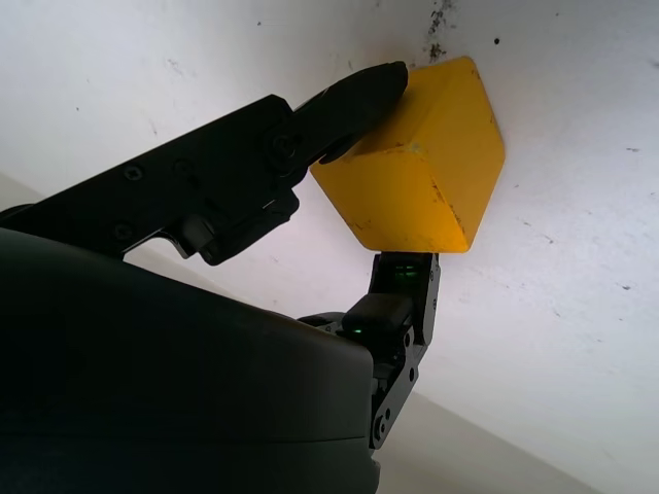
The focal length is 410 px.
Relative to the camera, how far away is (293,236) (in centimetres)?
34.2

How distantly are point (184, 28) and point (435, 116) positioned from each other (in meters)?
0.142

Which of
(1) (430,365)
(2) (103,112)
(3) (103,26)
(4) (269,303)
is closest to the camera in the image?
(3) (103,26)

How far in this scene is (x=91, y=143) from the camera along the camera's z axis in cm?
36.2

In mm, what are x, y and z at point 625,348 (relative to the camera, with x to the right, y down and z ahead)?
(181, 63, 252)

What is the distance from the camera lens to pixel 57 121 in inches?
14.00

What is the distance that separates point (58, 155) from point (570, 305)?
49.6cm

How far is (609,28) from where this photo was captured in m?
0.112

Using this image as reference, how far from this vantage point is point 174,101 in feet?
0.803

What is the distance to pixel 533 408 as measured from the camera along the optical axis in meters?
0.448

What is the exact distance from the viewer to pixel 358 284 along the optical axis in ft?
1.198

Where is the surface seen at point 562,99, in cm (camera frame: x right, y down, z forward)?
(7.6, -5.0, 13.6)

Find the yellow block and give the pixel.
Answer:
(423, 175)

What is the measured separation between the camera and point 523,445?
2.076ft

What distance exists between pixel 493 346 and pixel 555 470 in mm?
493

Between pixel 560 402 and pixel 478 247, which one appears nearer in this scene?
pixel 478 247

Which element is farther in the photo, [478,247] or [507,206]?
[478,247]

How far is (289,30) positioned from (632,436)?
0.458 meters
